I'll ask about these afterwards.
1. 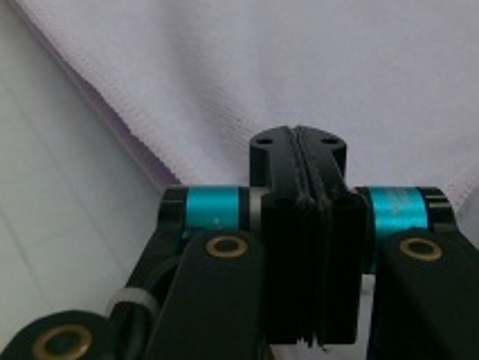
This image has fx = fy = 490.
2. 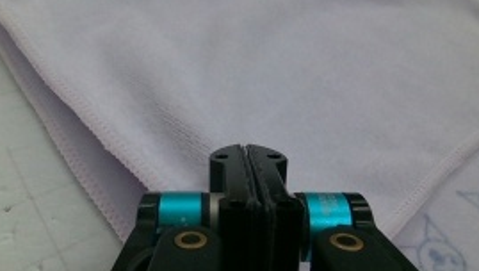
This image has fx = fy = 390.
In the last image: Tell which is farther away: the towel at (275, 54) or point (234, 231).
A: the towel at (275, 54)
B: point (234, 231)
A

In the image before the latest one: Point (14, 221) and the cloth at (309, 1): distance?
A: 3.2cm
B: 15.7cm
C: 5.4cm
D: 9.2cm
B

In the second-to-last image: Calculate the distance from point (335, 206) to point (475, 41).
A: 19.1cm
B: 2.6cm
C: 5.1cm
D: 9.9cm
A

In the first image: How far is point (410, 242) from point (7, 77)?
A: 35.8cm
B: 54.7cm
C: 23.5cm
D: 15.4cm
D

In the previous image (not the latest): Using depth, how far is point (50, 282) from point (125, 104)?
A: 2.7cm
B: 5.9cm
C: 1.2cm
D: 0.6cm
B

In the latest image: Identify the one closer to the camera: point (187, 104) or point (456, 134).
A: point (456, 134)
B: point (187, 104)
B

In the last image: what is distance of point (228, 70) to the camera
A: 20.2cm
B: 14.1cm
A

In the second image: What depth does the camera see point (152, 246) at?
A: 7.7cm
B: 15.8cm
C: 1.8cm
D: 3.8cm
A

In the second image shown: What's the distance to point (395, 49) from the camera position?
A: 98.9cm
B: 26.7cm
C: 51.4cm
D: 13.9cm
B

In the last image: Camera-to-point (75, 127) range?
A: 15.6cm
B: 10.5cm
A

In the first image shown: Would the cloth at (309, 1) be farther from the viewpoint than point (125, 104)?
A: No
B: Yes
B

